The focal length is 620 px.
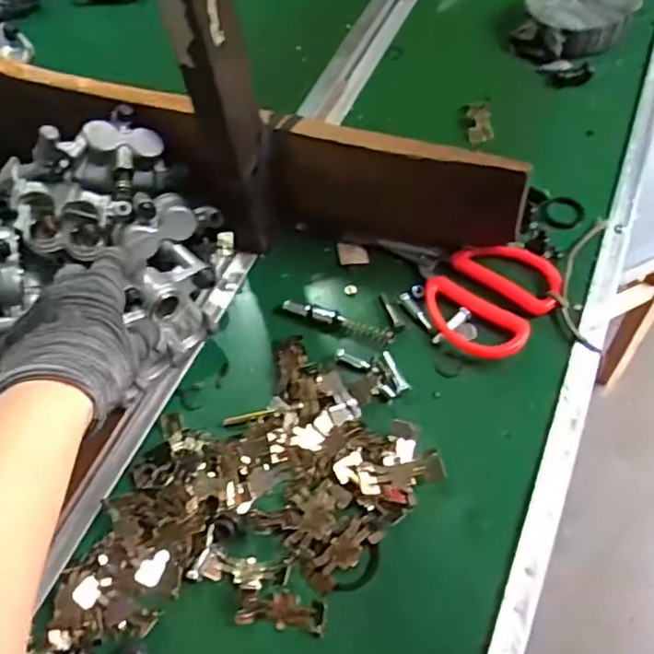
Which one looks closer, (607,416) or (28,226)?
(28,226)

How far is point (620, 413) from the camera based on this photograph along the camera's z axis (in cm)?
113.5

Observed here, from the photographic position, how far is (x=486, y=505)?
0.382m

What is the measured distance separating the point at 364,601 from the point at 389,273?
0.240 meters

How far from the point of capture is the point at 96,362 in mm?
335

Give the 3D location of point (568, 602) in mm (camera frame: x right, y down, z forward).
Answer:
(406, 464, 1044)

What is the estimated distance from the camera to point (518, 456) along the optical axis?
0.397 m

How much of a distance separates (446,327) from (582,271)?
11.4 centimetres

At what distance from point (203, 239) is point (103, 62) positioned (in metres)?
0.449

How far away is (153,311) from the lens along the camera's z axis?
0.434 m

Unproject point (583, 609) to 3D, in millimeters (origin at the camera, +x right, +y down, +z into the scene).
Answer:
(427, 470, 1033)

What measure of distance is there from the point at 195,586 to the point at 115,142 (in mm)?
324

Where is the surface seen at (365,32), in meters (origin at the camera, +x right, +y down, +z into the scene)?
(0.040, -0.307, 0.648)

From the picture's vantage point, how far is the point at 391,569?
372 millimetres

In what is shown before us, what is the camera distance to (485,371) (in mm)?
435

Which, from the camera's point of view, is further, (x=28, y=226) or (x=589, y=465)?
(x=589, y=465)

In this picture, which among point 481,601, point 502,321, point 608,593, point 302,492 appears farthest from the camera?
point 608,593

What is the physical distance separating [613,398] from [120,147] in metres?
0.994

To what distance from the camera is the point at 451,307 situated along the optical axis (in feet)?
1.491

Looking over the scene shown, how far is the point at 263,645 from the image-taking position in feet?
1.173

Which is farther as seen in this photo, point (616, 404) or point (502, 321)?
point (616, 404)

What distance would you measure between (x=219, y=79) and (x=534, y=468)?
12.18 inches

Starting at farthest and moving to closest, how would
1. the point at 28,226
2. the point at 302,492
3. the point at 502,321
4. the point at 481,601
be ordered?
the point at 28,226 > the point at 502,321 > the point at 302,492 > the point at 481,601
